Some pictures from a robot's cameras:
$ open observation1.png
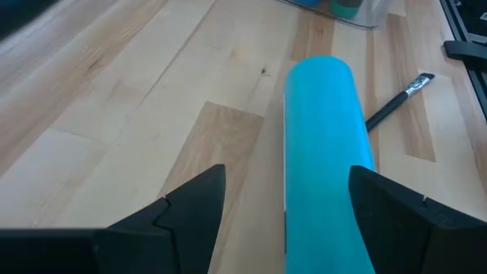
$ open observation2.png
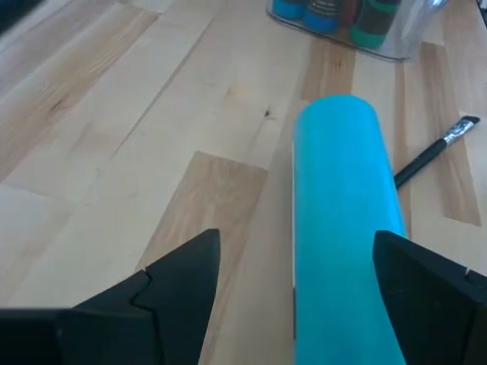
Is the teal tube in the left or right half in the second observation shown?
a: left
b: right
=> b
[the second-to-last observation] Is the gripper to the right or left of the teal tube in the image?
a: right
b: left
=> b
